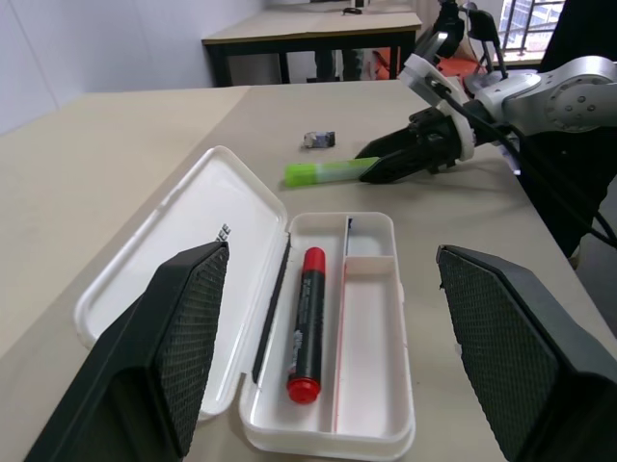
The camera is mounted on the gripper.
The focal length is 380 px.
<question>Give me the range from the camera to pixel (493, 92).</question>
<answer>Approximately 37.1cm.</answer>
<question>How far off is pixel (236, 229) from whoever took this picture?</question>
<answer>Approximately 27.7cm.</answer>
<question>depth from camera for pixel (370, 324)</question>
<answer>That's 24.3cm.</answer>
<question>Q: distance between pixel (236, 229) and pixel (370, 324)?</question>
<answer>approx 11.5cm</answer>
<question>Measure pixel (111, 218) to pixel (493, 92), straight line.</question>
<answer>Around 40.9cm.</answer>
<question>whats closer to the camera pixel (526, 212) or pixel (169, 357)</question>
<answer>That's pixel (169, 357).</answer>
